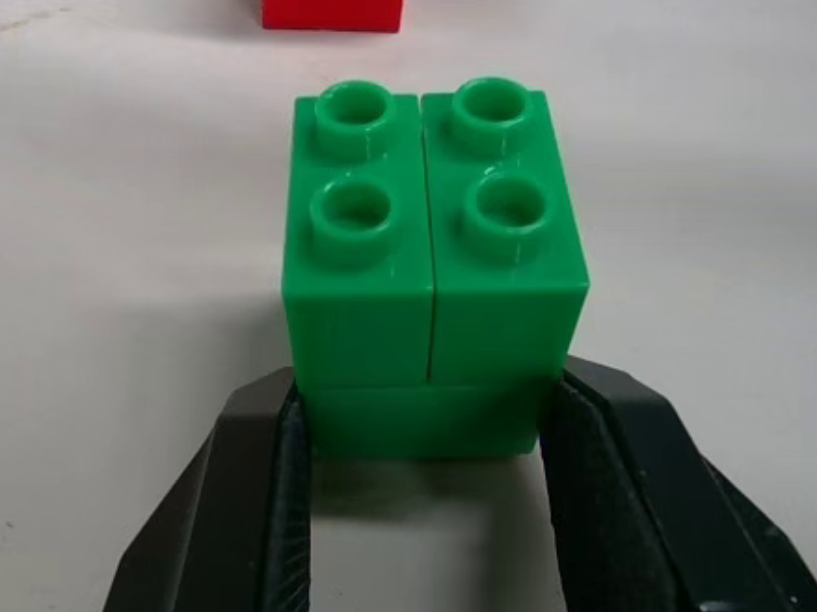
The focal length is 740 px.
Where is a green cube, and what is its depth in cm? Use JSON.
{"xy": [360, 289], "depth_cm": 7.8}
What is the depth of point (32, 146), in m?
0.135
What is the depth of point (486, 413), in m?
0.099
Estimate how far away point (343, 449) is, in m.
0.093
